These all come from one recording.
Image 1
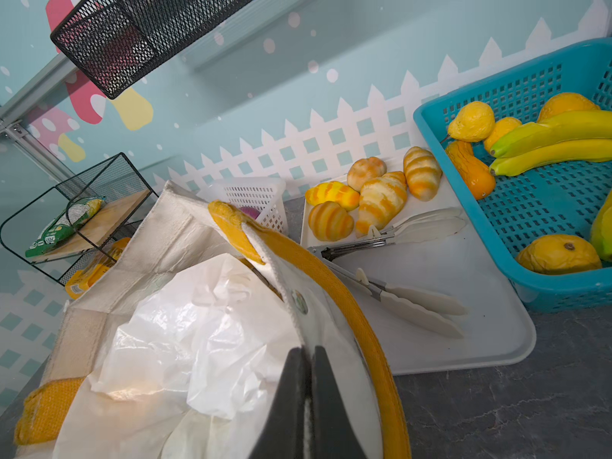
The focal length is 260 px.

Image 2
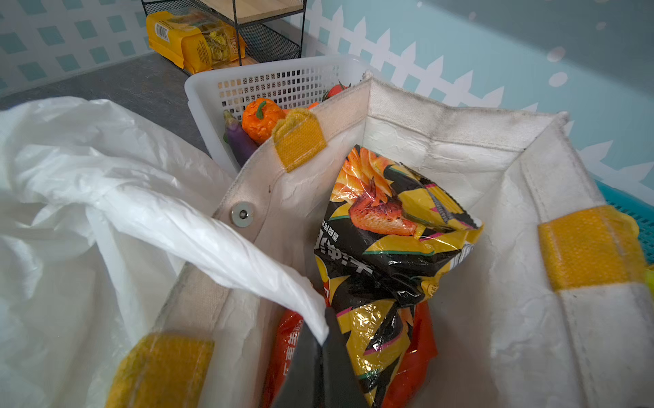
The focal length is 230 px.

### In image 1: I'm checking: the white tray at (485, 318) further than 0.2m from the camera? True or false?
True

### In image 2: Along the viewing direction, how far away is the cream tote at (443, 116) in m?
0.180

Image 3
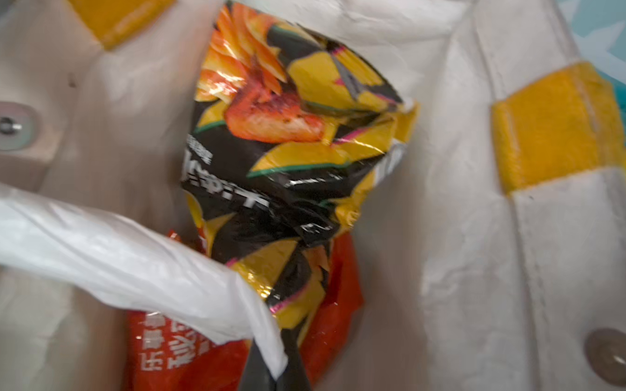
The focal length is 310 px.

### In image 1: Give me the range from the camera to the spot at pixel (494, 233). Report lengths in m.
0.227

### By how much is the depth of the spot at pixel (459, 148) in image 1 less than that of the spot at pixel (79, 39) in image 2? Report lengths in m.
0.086

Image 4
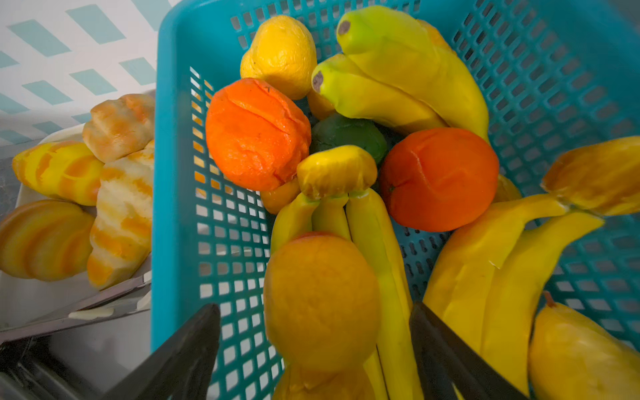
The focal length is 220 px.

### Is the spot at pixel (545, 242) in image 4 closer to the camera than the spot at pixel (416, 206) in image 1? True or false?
True

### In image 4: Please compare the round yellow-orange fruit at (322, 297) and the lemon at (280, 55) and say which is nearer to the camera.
round yellow-orange fruit

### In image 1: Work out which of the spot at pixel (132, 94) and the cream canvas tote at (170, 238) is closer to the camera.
cream canvas tote at (170, 238)

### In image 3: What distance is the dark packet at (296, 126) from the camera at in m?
0.150

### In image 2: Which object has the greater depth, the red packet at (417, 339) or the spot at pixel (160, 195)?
red packet at (417, 339)

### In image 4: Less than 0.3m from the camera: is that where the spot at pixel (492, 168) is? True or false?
True

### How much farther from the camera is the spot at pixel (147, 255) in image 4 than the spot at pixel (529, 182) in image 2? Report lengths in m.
0.048

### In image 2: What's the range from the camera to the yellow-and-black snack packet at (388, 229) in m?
0.184

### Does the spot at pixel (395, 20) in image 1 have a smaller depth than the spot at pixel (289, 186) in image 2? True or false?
False

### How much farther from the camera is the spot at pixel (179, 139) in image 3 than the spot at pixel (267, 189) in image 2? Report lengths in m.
0.024

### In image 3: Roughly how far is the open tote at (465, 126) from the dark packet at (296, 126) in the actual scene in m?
0.077

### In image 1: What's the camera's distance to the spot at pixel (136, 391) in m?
0.213

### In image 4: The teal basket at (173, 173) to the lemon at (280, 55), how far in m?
0.108

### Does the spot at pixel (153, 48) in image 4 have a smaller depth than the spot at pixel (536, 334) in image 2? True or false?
False

